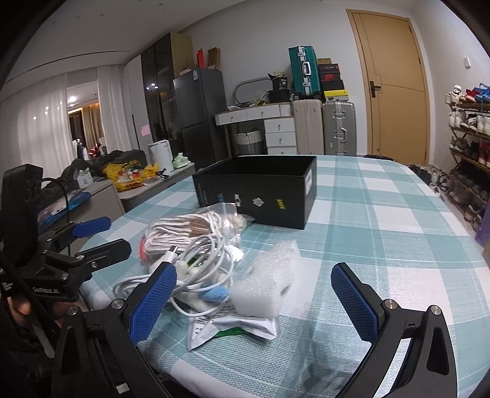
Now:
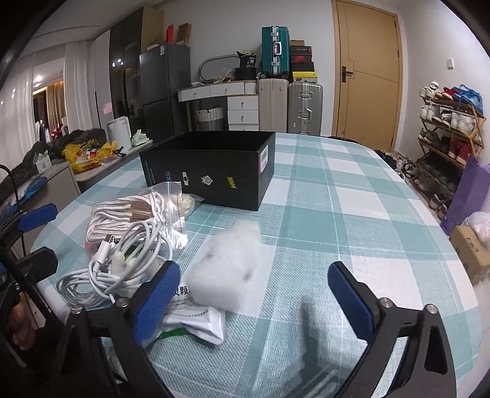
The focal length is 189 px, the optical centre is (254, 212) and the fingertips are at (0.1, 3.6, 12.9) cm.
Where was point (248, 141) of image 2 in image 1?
[292, 166]
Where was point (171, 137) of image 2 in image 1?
[219, 162]
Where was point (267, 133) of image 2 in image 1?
[309, 158]
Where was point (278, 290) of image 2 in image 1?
[324, 297]
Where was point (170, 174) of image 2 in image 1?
[222, 195]
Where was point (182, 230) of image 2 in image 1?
[238, 245]
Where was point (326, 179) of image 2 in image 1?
[365, 198]
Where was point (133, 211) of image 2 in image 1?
[191, 227]
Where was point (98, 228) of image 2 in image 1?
[157, 241]
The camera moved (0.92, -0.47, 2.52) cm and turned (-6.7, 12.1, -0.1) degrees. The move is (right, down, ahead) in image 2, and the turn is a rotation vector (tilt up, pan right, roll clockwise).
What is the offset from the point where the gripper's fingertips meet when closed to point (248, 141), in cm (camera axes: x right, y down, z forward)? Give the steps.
Match in image 1: (292, 166)
Lens distortion: small
Without the rotation = (292, 166) rotated by (6.7, -12.1, 0.1) degrees = (252, 143)
Parallax in x = 252 - 248 = 4 px, too small to triangulate
Estimated depth: about 29.1 cm
Right of the camera: about -1.0 cm
Down from the camera: about -11.4 cm
From the fingertips = (right, down, depth) - fingertips = (-1.0, -11.4, 29.1) - (0.1, 3.6, 12.9) = (-1.1, -15.0, 16.2) cm
Between the fingers? no
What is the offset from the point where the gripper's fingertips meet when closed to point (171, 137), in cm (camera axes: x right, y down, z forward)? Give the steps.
Match in image 1: (219, 162)
Lens distortion: too large to triangulate
Estimated depth: about 28.5 cm
Right of the camera: about -14.3 cm
Down from the camera: about -12.8 cm
From the fingertips = (right, down, depth) - fingertips = (-14.3, -12.8, 28.5) - (0.1, 3.6, 12.9) = (-14.4, -16.4, 15.6) cm
Between the fingers? no
